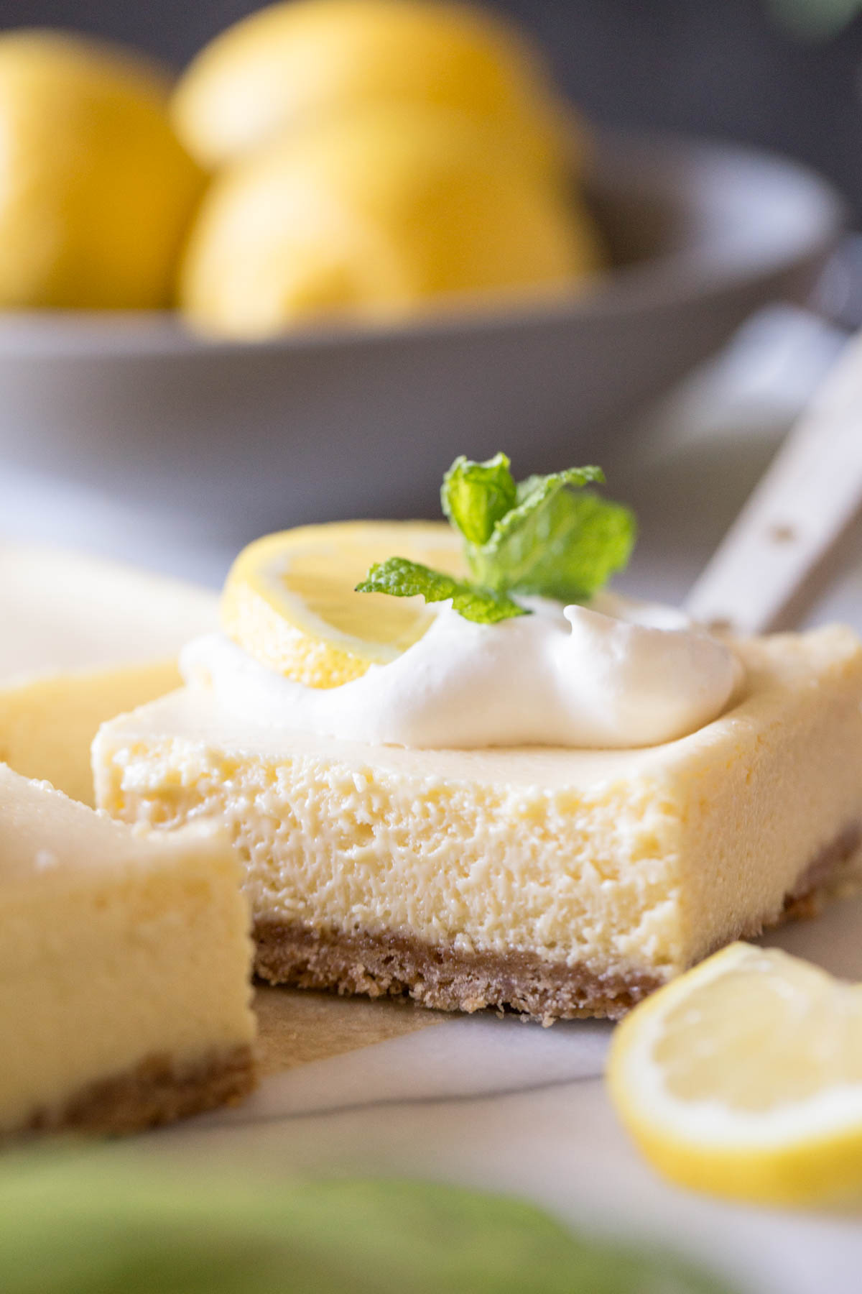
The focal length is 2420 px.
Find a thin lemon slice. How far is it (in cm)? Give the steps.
Location: (325, 602)
Opposite edges: (226, 630), (459, 556)
Span in pixels = √((459 - 226)² + (630 - 556)²) = 244 px
Real span ≈ 2.7 cm
Distance = focal length × real span / span in pixels = 2420 × 2.7 / 244 = 26.8 cm
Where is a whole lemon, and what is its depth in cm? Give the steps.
Location: (378, 226)
Opposite edges: (187, 249), (579, 210)
Span in pixels = √((579 - 187)² + (249 - 210)²) = 394 px
Real span ≈ 6.2 cm
Distance = focal length × real span / span in pixels = 2420 × 6.2 / 394 = 38.1 cm
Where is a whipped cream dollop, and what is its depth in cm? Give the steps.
Location: (503, 679)
Opposite edges: (189, 684), (739, 672)
Span in pixels = √((739 - 189)² + (684 - 672)²) = 550 px
Real span ≈ 5.8 cm
Distance = focal length × real span / span in pixels = 2420 × 5.8 / 550 = 25.5 cm
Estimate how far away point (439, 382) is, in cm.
36.7
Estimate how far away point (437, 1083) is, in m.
0.235
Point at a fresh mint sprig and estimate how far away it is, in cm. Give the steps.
Location: (517, 540)
Opposite edges: (357, 586), (631, 514)
Span in pixels = √((631 - 357)² + (586 - 514)²) = 283 px
Real span ≈ 3.2 cm
Distance = focal length × real span / span in pixels = 2420 × 3.2 / 283 = 27.4 cm
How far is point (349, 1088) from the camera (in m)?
0.235
